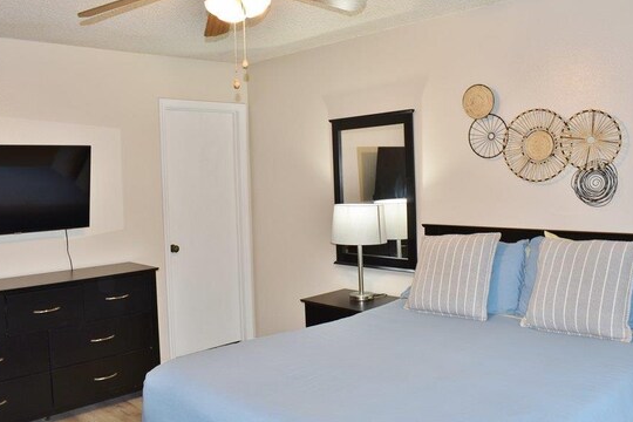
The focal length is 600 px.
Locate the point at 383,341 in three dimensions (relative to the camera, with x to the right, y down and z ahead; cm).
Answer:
(32, 61, 283)

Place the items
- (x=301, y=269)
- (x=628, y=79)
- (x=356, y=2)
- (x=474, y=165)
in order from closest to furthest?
(x=356, y=2)
(x=628, y=79)
(x=474, y=165)
(x=301, y=269)

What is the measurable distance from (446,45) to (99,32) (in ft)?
7.32

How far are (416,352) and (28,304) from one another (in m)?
2.45

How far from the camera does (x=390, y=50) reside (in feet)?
13.5

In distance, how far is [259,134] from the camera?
17.0ft

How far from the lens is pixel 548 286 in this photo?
9.43 feet

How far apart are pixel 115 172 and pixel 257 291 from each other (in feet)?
5.29

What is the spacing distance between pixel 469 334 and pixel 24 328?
2646mm

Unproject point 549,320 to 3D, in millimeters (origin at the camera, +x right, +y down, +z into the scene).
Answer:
(1088, 512, 2821)

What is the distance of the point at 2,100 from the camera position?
398cm

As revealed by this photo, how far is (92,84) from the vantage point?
4.37 m

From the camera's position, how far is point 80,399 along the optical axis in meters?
3.93

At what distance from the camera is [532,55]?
3.40 meters

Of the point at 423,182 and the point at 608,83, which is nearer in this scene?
the point at 608,83

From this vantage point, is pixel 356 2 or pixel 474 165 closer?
pixel 356 2

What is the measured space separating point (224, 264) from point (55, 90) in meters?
1.94

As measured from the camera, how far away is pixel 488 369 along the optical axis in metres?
2.38

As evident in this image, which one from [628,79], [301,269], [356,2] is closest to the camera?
[356,2]

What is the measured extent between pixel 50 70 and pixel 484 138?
9.69 feet

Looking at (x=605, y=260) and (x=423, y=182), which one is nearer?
(x=605, y=260)

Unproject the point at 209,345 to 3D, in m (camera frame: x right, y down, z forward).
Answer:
(-0.91, 1.14, 5.13)

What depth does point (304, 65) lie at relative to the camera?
4.72 m
